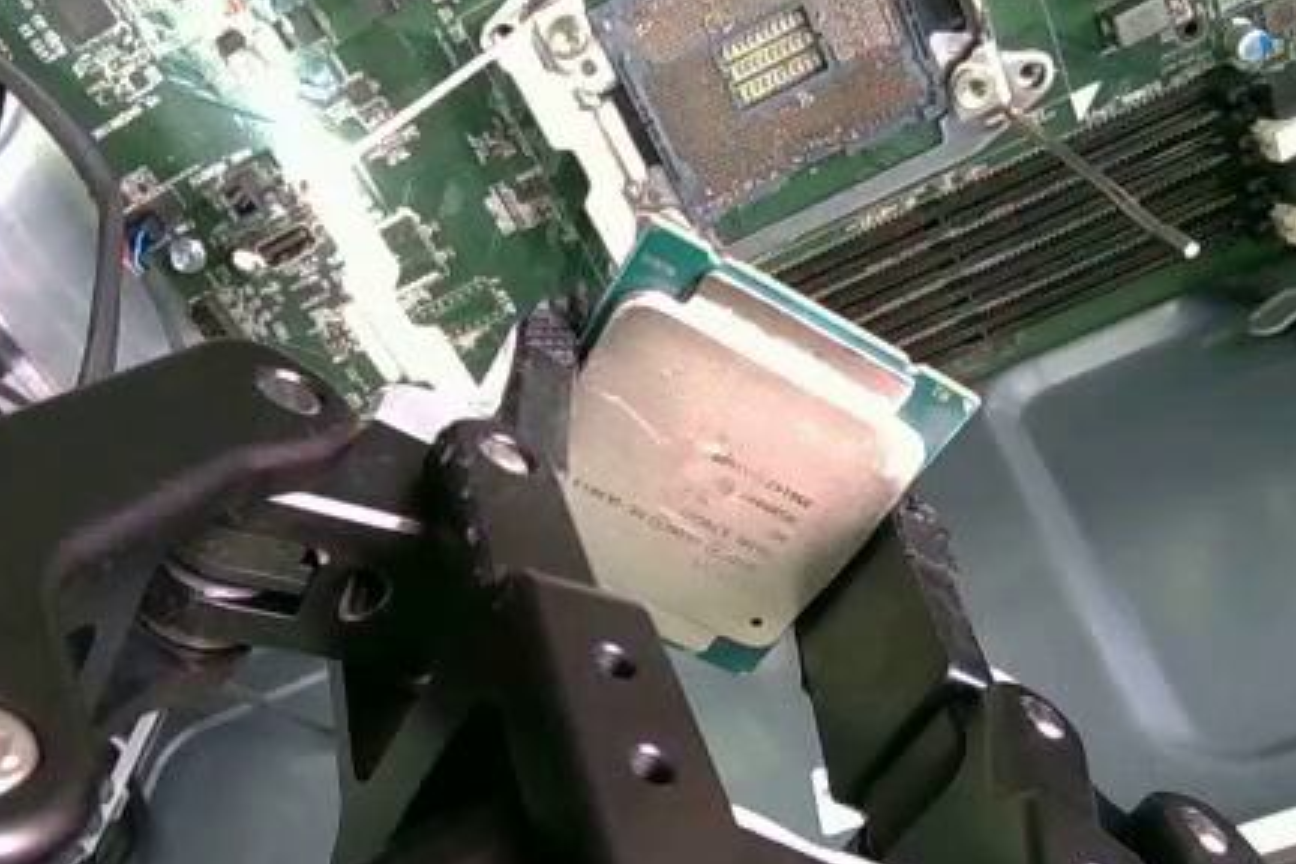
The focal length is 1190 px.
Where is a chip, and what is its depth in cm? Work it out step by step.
Pixel: (733, 463)
Endpoints: (578, 376), (861, 539)
Size in the image = √((861 - 578)² + (539 - 376)²) = 327 px
True size ≈ 4.2 cm
Depth = focal length · true size / size in the image = 1190 · 4.2 / 327 = 15.3 cm
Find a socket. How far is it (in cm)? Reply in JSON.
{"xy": [763, 64], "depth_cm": 24.3}
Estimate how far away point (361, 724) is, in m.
0.11
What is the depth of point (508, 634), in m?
0.09
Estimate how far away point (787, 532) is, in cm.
15.3
